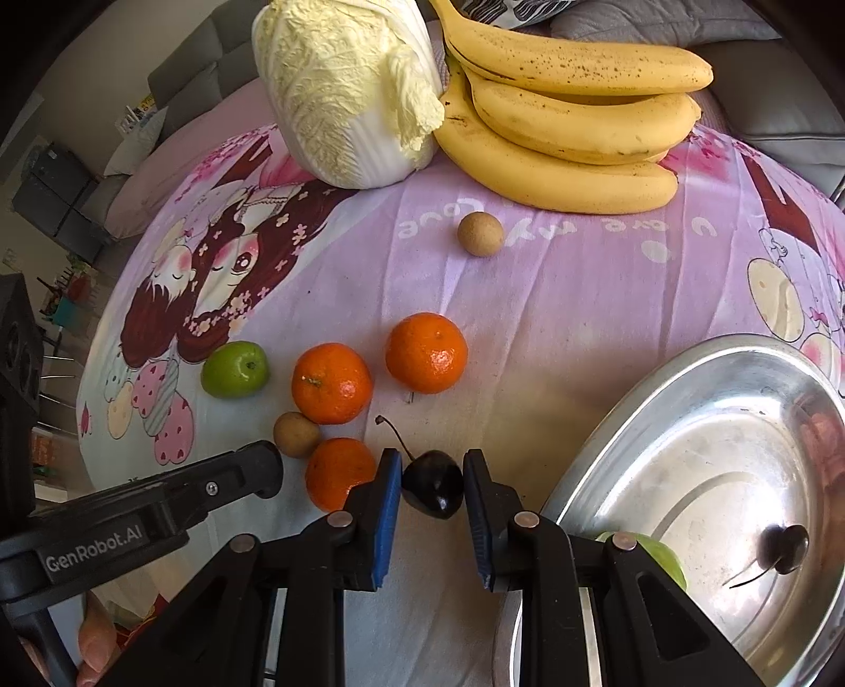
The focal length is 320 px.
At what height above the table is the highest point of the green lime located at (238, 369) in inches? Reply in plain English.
It reaches 1.0 inches.

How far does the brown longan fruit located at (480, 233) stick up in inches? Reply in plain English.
It's 0.7 inches tall.

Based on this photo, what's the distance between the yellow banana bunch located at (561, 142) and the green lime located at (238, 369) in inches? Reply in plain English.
8.7 inches or so.

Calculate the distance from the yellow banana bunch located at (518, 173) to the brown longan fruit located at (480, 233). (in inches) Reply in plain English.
~2.0 inches

